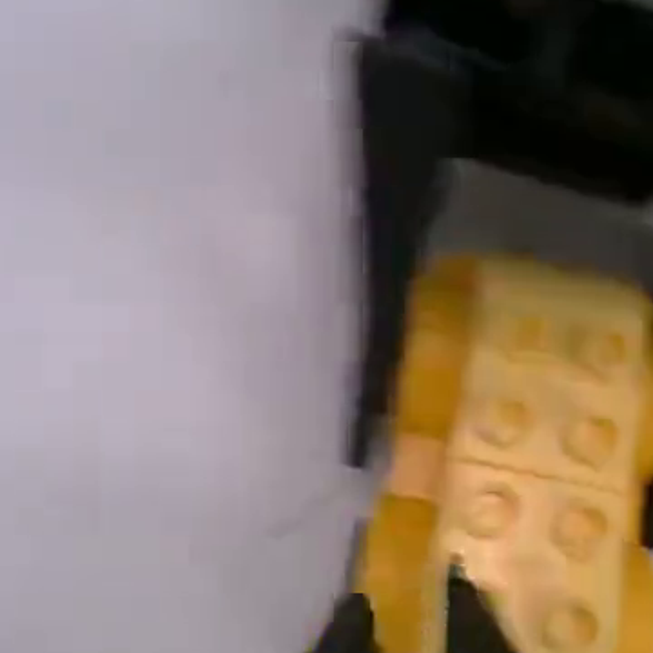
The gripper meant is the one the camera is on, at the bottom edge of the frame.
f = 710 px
- Give the along-axis distance from the fingertip plane to the small curved yellow block at x=543, y=389. Roughly is fine.
- 0.04 metres.
- Does the small curved yellow block at x=543, y=389 sit on the left-hand side of the gripper in this picture? Yes or no?
- No.
